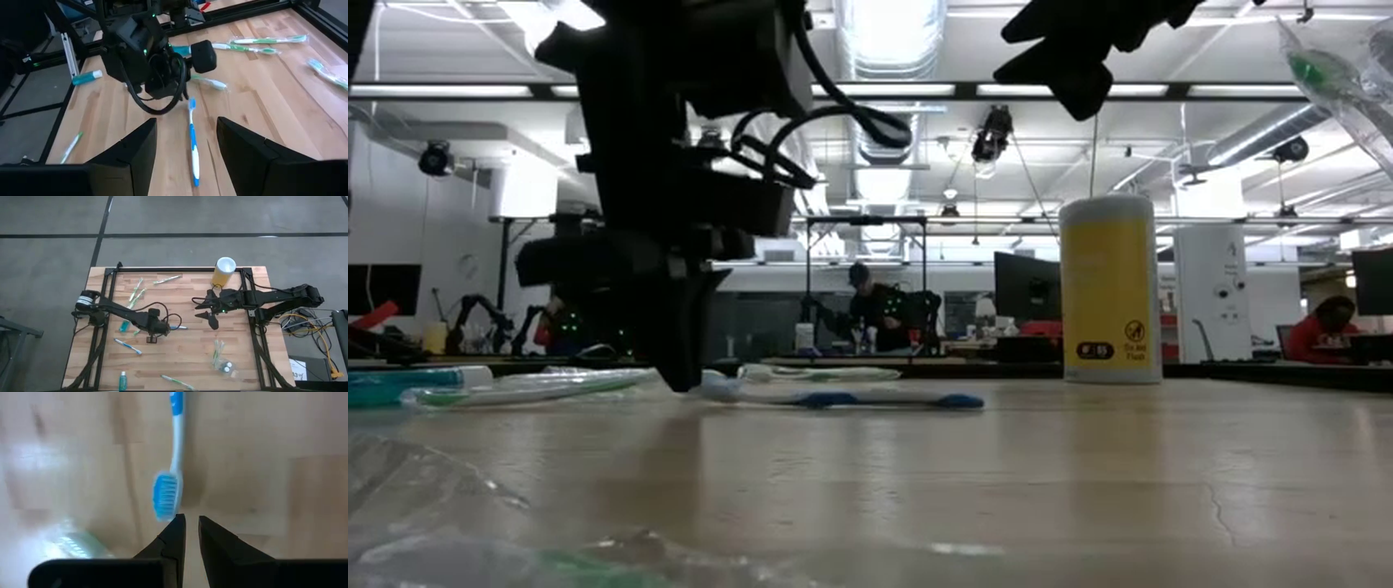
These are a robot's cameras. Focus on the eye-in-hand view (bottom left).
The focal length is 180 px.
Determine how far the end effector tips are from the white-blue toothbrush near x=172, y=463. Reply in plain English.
About 0.039 m.

